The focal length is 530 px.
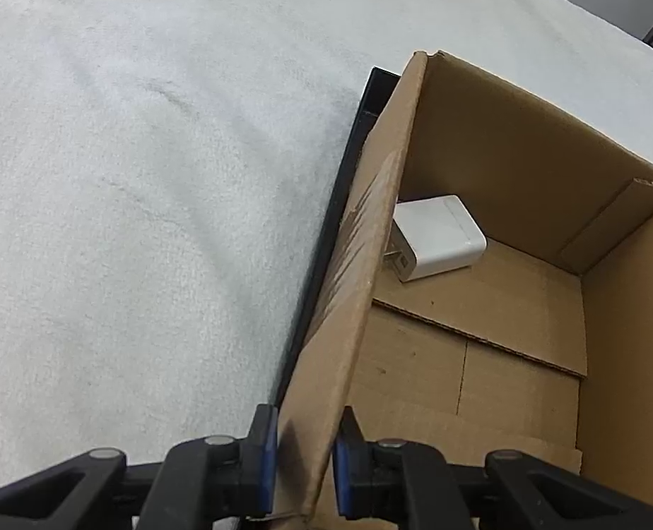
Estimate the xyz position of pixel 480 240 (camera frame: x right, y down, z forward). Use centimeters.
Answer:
(7.7, -1.3, 25.8)

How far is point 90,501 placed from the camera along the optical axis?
6.9 cm

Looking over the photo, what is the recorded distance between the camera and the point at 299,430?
0.149m

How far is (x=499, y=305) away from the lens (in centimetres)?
26.6

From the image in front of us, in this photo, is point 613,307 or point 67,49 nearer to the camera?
point 613,307

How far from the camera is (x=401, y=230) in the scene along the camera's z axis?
249 millimetres

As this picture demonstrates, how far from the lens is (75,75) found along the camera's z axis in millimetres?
287

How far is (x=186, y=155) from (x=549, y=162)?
0.187 meters

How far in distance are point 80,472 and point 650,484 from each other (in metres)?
0.219

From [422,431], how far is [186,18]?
310 mm

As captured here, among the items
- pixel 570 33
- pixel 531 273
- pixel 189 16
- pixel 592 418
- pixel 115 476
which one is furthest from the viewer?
pixel 570 33

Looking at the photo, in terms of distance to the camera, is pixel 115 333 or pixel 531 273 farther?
pixel 531 273

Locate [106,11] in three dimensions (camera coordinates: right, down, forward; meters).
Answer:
(-0.156, -0.186, 0.327)

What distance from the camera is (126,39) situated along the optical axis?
1.035ft

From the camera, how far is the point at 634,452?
0.202 m

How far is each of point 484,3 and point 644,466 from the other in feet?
1.454

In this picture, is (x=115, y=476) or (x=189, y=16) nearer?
(x=115, y=476)

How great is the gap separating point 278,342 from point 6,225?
147 millimetres

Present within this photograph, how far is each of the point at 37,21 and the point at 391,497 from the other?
1.238ft

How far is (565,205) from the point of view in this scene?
0.844 feet

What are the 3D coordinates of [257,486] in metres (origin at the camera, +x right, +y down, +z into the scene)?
(-0.014, 0.045, 0.100)

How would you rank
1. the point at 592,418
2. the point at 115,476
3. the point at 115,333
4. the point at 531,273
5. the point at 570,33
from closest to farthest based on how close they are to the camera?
1. the point at 115,476
2. the point at 115,333
3. the point at 592,418
4. the point at 531,273
5. the point at 570,33

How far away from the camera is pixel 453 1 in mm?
449
